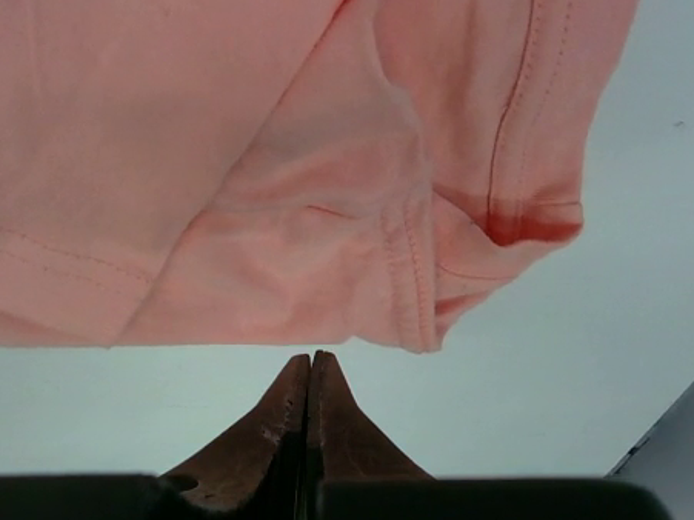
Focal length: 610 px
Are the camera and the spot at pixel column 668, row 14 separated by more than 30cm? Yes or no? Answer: no
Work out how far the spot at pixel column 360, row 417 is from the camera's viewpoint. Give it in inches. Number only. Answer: 4.0
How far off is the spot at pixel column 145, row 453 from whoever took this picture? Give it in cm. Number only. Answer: 24.1
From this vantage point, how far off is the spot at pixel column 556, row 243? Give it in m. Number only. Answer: 0.207
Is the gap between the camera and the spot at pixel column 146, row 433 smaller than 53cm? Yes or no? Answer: yes
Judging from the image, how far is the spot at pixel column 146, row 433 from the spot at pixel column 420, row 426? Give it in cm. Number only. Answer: 12.4
